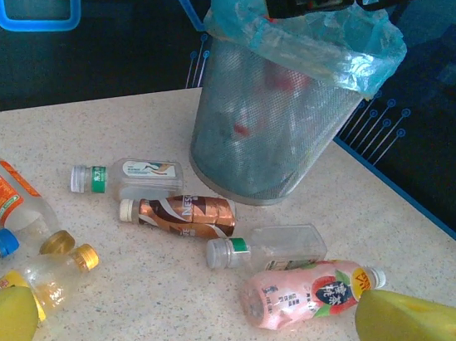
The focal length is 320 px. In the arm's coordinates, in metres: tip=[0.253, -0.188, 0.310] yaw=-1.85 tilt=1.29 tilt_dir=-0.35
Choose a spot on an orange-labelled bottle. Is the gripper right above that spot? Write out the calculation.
Orange-labelled bottle: at (3, 192)
Where the gripper would land: below the picture
Offset right in the picture ≈ -0.181 m
Offset up in the picture ≈ 0.233 m
Picture right, in the arm's axes = (cos(yaw), sin(yaw)) = (cos(-1.85), sin(-1.85)) = (-0.276, -0.961)
Picture up, in the arm's axes = (-sin(yaw), cos(yaw)) = (0.961, -0.276)
Move = offset right × picture right + offset up × picture up = -0.181 × (-0.276, -0.961) + 0.233 × (0.961, -0.276) = (0.274, 0.110) m
Goal = tip + move = (0.253, -0.188) + (0.274, 0.110) = (0.527, -0.078) m
Length of the move = √(0.274² + 0.110²) = 0.295 m
Lined up (within 0.02 m)? 0.295 ≥ 0.02, so no
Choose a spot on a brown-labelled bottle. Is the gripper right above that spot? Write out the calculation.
Brown-labelled bottle: at (183, 215)
Where the gripper would land: below the picture
Offset right in the picture ≈ 0.046 m
Offset up in the picture ≈ 0.253 m
Picture right, in the arm's axes = (cos(yaw), sin(yaw)) = (cos(-1.85), sin(-1.85)) = (-0.276, -0.961)
Picture up, in the arm's axes = (-sin(yaw), cos(yaw)) = (0.961, -0.276)
Move = offset right × picture right + offset up × picture up = 0.046 × (-0.276, -0.961) + 0.253 × (0.961, -0.276) = (0.230, -0.114) m
Goal = tip + move = (0.253, -0.188) + (0.230, -0.114) = (0.483, -0.302) m
Length of the move = √(0.230² + (-0.114)²) = 0.257 m
Lined up (within 0.02 m)? 0.257 ≥ 0.02, so no
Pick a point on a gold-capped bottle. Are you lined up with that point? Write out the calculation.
Gold-capped bottle: at (49, 280)
Where the gripper would land: below the picture
Offset right in the picture ≈ -0.095 m
Offset up in the picture ≈ 0.132 m
Picture right, in the arm's axes = (cos(yaw), sin(yaw)) = (cos(-1.85), sin(-1.85)) = (-0.276, -0.961)
Picture up, in the arm's axes = (-sin(yaw), cos(yaw)) = (0.961, -0.276)
Move = offset right × picture right + offset up × picture up = -0.095 × (-0.276, -0.961) + 0.132 × (0.961, -0.276) = (0.153, 0.055) m
Goal = tip + move = (0.253, -0.188) + (0.153, 0.055) = (0.406, -0.133) m
Length of the move = √(0.153² + 0.055²) = 0.163 m
Lined up (within 0.02 m)? 0.163 ≥ 0.02, so no
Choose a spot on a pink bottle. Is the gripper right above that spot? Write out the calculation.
Pink bottle: at (306, 294)
Where the gripper would land: below the picture
Offset right in the picture ≈ 0.203 m
Offset up in the picture ≈ 0.155 m
Picture right, in the arm's axes = (cos(yaw), sin(yaw)) = (cos(-1.85), sin(-1.85)) = (-0.276, -0.961)
Picture up, in the arm's axes = (-sin(yaw), cos(yaw)) = (0.961, -0.276)
Move = offset right × picture right + offset up × picture up = 0.203 × (-0.276, -0.961) + 0.155 × (0.961, -0.276) = (0.093, -0.238) m
Goal = tip + move = (0.253, -0.188) + (0.093, -0.238) = (0.346, -0.426) m
Length of the move = √(0.093² + (-0.238)²) = 0.256 m
Lined up (within 0.02 m)? 0.256 ≥ 0.02, so no
